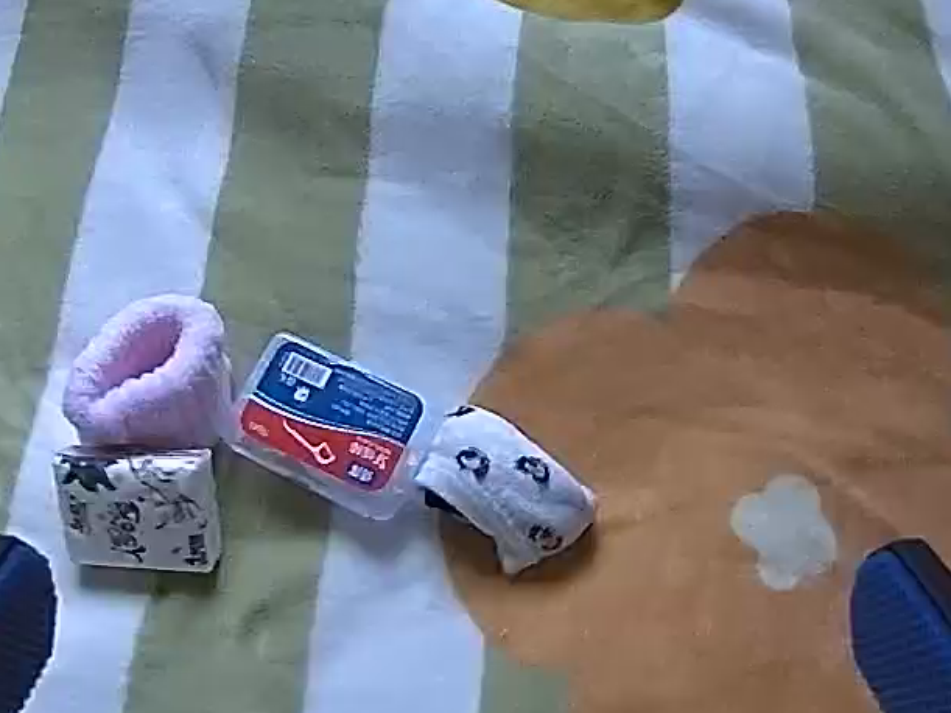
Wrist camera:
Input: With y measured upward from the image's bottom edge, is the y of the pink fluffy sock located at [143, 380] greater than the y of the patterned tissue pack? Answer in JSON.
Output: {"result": "yes"}
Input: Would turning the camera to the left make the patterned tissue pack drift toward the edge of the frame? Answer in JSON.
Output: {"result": "no"}
